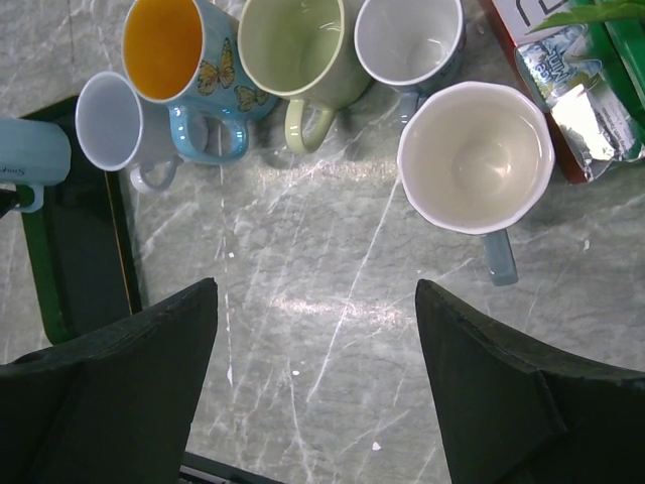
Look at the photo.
When the shiny packet and the butterfly mug at (x=176, y=50) are compared, the object farther from the robot's fingertips is the butterfly mug.
The sideways direction that takes the gripper away from the white mug at (x=476, y=156) is left.
Horizontal direction the grey mug at (x=407, y=35) must be moved in the image to align with the gripper: left.
The green mug at (x=297, y=40), compared to the shiny packet, appears on the left side in the image.
Toward the white mug at (x=476, y=156), the green mug at (x=297, y=40) must move in the image in this vertical direction: down.
